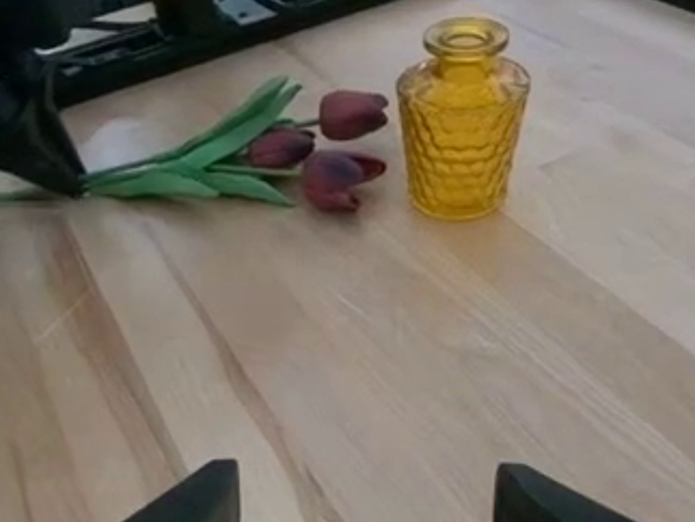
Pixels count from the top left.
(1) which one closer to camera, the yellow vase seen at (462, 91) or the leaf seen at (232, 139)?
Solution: The yellow vase.
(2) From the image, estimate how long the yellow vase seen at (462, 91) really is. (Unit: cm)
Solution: Approx. 10.9 cm.
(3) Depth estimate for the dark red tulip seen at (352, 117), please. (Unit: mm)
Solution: Approx. 457 mm.
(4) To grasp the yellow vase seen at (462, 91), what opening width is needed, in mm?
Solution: Approx. 65 mm.
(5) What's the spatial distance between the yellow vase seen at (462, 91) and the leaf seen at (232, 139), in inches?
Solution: Approx. 6.6 in.
